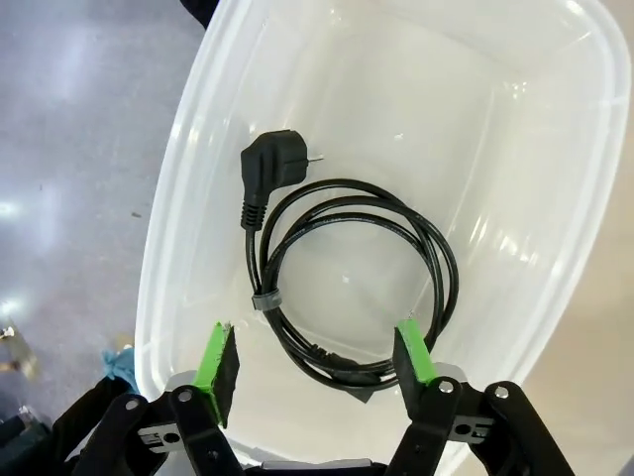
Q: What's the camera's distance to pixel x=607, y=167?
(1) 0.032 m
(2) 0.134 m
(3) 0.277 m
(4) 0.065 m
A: (2)
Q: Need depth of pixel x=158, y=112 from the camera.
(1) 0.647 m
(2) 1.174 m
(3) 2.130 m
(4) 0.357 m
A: (2)
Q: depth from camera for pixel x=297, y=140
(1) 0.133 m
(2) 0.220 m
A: (2)
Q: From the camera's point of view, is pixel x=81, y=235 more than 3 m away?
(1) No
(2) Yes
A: (1)
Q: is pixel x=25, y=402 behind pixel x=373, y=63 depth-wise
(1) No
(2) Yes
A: (2)
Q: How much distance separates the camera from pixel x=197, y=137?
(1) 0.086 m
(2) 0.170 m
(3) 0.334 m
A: (2)
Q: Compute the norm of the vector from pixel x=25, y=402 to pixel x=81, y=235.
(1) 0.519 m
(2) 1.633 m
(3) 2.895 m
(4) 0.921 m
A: (2)
